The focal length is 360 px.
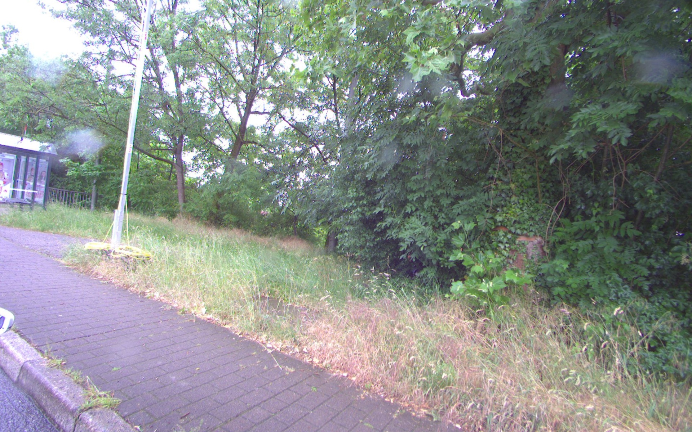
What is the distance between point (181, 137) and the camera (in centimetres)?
1468

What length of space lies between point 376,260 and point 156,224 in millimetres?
10802

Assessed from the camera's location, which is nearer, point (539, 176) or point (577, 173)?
point (539, 176)

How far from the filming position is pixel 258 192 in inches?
550

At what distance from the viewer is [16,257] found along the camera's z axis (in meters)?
6.42

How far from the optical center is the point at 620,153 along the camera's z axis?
3.64m

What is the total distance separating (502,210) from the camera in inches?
169

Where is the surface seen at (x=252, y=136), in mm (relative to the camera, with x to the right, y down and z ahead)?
(-4244, -3800, 15817)

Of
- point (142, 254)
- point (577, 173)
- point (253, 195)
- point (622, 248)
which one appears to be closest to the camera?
point (622, 248)

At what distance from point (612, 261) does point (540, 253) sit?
685 mm

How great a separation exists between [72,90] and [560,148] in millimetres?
16702

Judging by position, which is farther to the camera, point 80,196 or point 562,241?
point 80,196

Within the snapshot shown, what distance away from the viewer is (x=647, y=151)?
3.32 meters

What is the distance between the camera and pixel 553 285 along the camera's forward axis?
152 inches

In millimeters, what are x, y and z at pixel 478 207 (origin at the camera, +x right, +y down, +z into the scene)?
(1542, -207, 4192)

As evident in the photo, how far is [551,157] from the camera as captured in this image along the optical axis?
338 cm

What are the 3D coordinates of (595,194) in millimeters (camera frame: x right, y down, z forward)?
(2515, -301, 3603)

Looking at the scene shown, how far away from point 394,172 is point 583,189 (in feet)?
6.90

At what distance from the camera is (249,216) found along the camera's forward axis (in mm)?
16523

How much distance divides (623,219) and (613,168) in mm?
796

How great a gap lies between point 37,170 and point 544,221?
55.6 feet

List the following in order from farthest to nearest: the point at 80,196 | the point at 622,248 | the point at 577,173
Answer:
the point at 80,196 → the point at 577,173 → the point at 622,248
